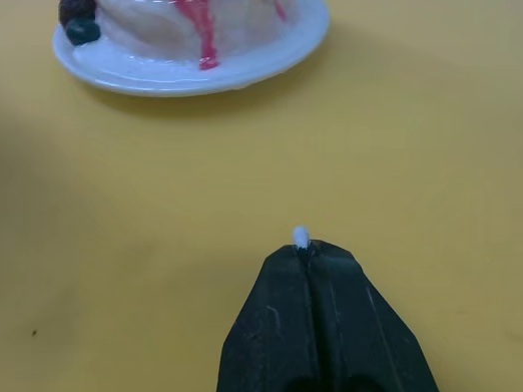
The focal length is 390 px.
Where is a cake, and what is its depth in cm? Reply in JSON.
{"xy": [196, 20], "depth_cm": 13.8}
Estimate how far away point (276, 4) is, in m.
0.152
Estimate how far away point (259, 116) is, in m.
0.141
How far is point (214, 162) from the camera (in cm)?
12.4
